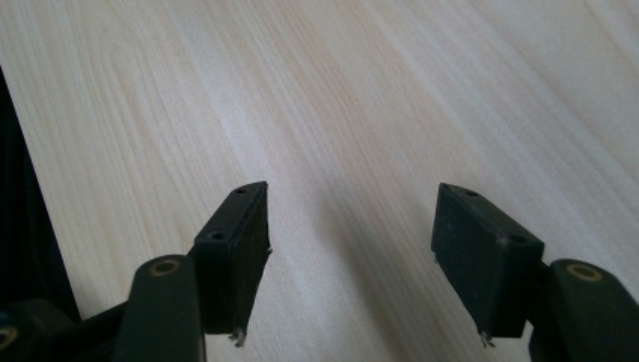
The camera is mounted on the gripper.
Report the point-to-point distance between the point at 291,15 and the point at 187,180. (in cm) Number only. Answer: 8.8
Which of the point at 480,106 and the point at 250,112 is the camera farther from? Answer: point at 250,112
what is distance of the point at 291,15 to the camera
(in cm) Number only. Answer: 14.7
What distance is the point at 333,328 from the camera at (cm)? Number only. Answer: 12.7
What's the camera's distance to the point at 187,180 (cm)? Number only. Answer: 15.0
please estimate depth for the point at 134,55
(in cm) Number only. Answer: 16.6
